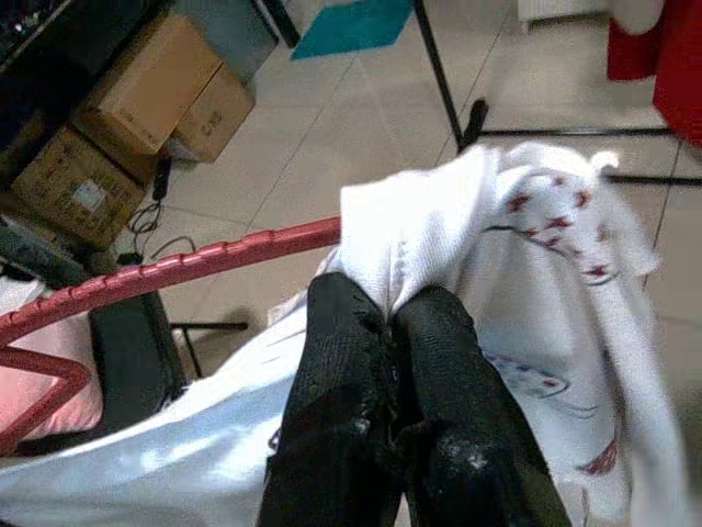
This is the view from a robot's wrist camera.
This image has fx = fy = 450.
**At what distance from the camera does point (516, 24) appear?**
Around 129.0 centimetres

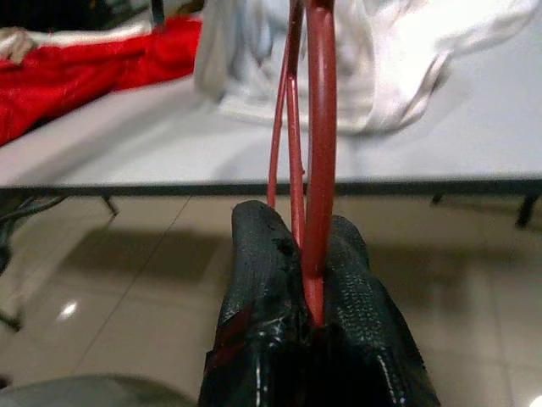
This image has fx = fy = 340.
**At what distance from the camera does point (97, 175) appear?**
Around 34.0 centimetres

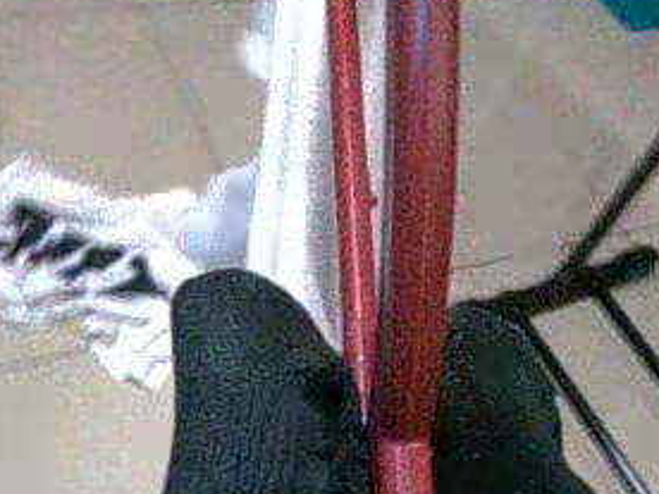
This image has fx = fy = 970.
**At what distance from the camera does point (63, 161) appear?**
Around 113.3 centimetres

